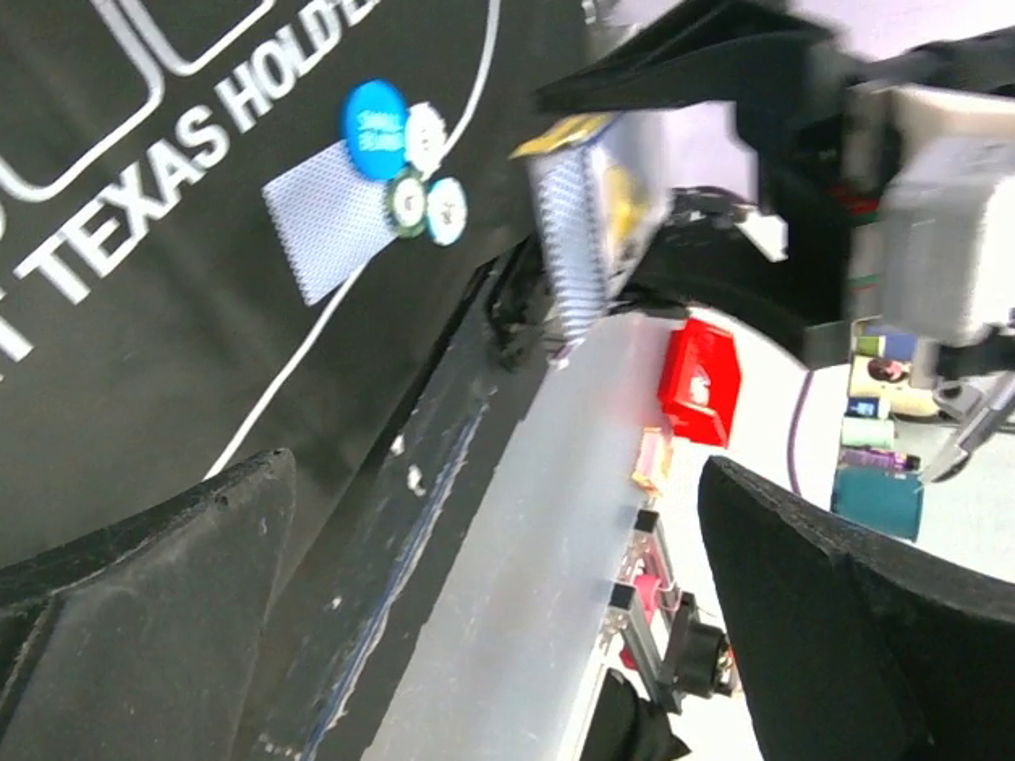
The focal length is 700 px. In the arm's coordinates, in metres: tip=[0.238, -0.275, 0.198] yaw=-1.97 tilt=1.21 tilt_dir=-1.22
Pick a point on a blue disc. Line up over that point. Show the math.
Blue disc: at (376, 106)
Spot straight below the gripper: (14, 385)
Offset right in the image: about 0.185 m
Offset up in the image: about 0.116 m
Image right, in the arm's axes = (cos(yaw), sin(yaw)) = (cos(-1.97), sin(-1.97)) = (-0.389, -0.921)
Image up, in the arm's axes = (-sin(yaw), cos(yaw)) = (0.921, -0.389)
Move = offset right * image right + offset up * image up = 0.185 * (-0.389, -0.921) + 0.116 * (0.921, -0.389) = (0.035, -0.216) m
Target = tip + move = (0.238, -0.275) + (0.035, -0.216) = (0.273, -0.491) m
Distance to move = sqrt(0.035^2 + (-0.216)^2) = 0.219 m
Already lined up (within 0.02 m)? 0.219 >= 0.02, so no
